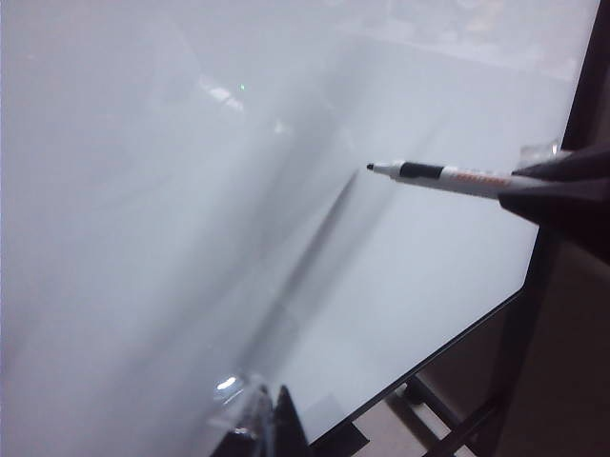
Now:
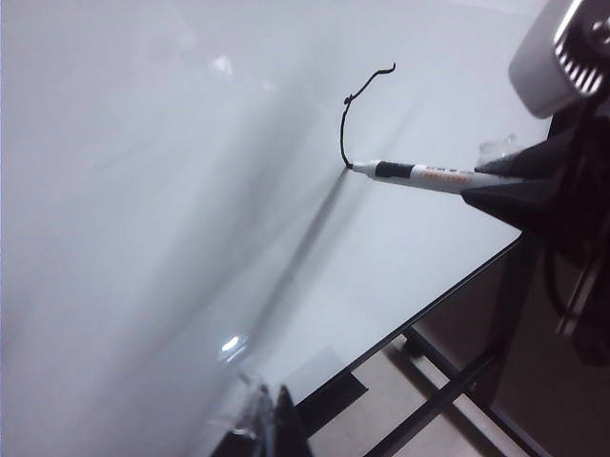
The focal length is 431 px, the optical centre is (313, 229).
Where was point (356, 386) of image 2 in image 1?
[357, 437]
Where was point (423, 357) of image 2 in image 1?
[423, 404]
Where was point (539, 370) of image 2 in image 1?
[541, 424]
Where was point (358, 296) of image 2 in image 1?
[362, 346]
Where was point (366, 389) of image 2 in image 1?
[367, 441]
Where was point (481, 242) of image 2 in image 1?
[484, 294]
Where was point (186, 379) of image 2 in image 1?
[190, 426]
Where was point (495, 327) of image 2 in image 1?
[496, 378]
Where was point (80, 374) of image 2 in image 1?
[89, 419]
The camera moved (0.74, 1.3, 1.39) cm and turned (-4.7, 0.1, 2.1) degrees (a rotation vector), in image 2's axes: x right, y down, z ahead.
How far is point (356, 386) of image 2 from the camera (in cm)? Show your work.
Match in image 1: (357, 437)
Lens distortion: small
Without the rotation = (357, 437) rotated by (4.7, -0.1, -2.1) degrees = (361, 393)
Parallax in y = 393 - 386 = 7 px, too small to triangulate
Depth ≈ 50.2 cm
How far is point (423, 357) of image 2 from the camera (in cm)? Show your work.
Match in image 1: (423, 404)
Lens distortion: small
Without the rotation = (423, 404) rotated by (4.7, -0.1, -2.1) degrees = (425, 360)
Parallax in y = 360 - 357 = 3 px, too small to triangulate
Depth ≈ 100.8 cm
